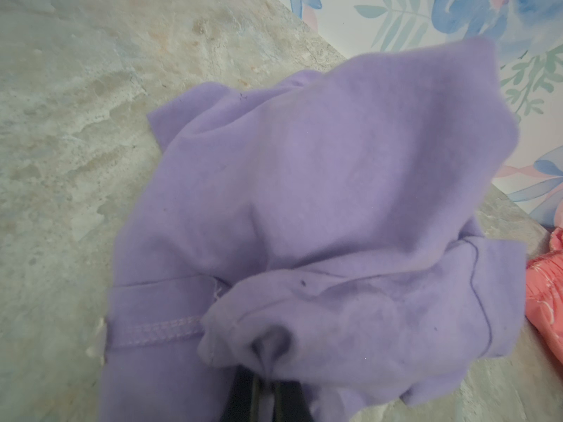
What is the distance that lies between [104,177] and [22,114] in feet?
0.185

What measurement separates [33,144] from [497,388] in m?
0.394

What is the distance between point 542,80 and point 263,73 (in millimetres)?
384

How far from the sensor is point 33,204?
114 mm

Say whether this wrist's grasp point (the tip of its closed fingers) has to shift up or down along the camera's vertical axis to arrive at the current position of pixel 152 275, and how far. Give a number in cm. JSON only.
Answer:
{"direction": "up", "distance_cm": 2.2}

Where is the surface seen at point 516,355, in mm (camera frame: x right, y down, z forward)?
(239, 138, 256)

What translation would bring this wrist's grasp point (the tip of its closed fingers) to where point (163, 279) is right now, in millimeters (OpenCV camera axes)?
(-54, -20, 25)

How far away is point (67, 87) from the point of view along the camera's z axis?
0.484ft

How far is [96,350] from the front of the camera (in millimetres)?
102

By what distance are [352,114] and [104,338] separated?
0.464ft

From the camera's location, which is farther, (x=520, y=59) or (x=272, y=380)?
(x=520, y=59)

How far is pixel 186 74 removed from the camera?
0.661 ft

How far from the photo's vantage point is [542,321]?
285mm

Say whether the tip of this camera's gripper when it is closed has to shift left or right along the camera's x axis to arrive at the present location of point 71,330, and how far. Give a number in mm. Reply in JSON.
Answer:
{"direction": "left", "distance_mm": 90}

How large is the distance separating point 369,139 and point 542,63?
426 mm

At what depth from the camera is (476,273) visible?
0.127 m

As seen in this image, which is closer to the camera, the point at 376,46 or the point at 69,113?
the point at 69,113

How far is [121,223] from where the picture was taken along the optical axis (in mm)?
130

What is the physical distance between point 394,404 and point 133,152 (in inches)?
9.38

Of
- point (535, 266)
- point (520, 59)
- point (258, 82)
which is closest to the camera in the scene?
point (258, 82)

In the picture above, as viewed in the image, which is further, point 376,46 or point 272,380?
point 376,46

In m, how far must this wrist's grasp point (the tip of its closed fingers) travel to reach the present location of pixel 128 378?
0.063

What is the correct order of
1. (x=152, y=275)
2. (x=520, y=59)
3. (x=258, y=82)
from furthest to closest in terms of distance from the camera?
(x=520, y=59), (x=258, y=82), (x=152, y=275)

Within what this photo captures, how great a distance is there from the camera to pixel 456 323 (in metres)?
0.110

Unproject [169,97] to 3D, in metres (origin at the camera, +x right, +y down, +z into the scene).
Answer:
(-0.089, -0.083, 0.182)

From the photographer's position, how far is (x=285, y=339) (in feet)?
0.270

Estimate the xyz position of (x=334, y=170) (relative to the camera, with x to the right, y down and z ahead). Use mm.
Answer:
(19, -13, 86)
